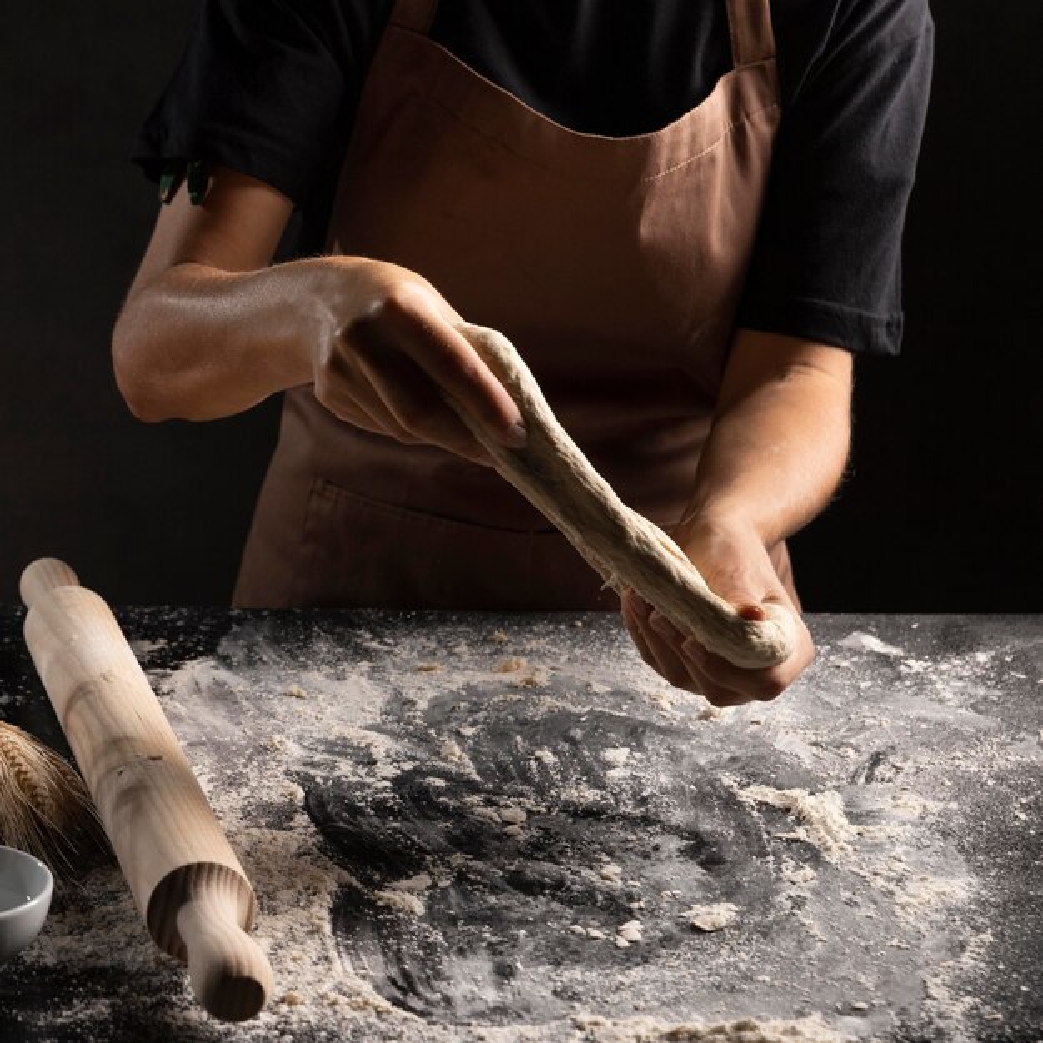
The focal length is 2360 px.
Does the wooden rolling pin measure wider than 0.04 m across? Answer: Yep
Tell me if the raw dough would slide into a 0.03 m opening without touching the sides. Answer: Nope
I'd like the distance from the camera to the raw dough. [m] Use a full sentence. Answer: The scene depth at the raw dough is 1.53 m.
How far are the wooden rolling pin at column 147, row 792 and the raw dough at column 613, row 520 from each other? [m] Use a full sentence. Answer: Going straight from the wooden rolling pin at column 147, row 792 to the raw dough at column 613, row 520 covers 0.34 m.
